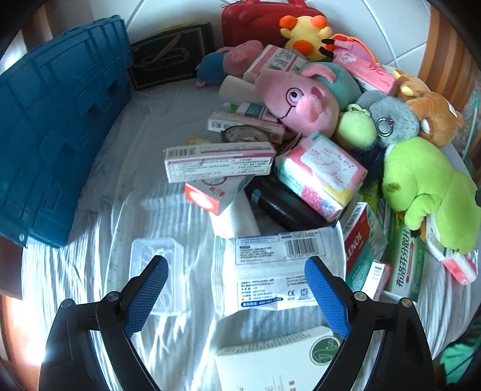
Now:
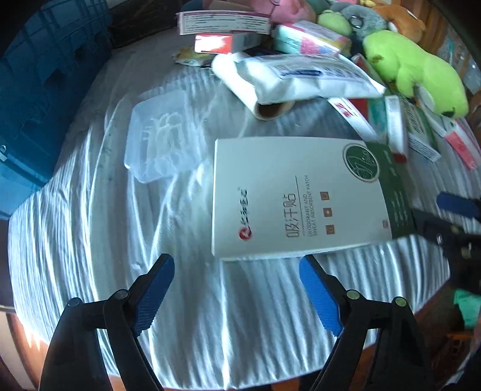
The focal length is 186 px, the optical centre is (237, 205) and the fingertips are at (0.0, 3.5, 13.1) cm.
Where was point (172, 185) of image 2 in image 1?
[163, 323]
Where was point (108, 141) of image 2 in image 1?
[114, 257]
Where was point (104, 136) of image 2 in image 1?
[111, 248]
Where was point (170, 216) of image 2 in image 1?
[161, 347]
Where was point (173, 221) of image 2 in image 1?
[164, 352]
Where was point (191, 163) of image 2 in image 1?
[178, 309]
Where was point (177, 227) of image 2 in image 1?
[166, 357]
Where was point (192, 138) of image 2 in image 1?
[180, 285]
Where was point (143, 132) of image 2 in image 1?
[142, 261]
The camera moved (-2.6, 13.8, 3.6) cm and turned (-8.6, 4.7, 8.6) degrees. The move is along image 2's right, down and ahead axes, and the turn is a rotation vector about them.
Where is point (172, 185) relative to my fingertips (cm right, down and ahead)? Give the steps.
Match in image 1: (163, 323)
Lens distortion: too large to triangulate
Estimated depth ≈ 15.0 cm
Right of the camera ≈ -5.5 cm
Down from the camera ≈ -1.7 cm
From the fingertips = (right, down, depth) - fingertips = (-5.5, -1.7, 15.0) - (0.0, 3.5, 13.1) = (-5.5, -5.2, 1.9) cm
Between the fingers? no
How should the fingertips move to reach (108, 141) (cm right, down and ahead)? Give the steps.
Match in image 1: (114, 257)
Lens distortion: too large to triangulate
Estimated depth ≈ 17.0 cm
Right of the camera ≈ -15.1 cm
Down from the camera ≈ -7.5 cm
From the fingertips = (right, down, depth) - fingertips = (-15.1, -7.5, 17.0) - (0.0, 3.5, 13.1) = (-15.1, -11.0, 3.9) cm
Between the fingers? no
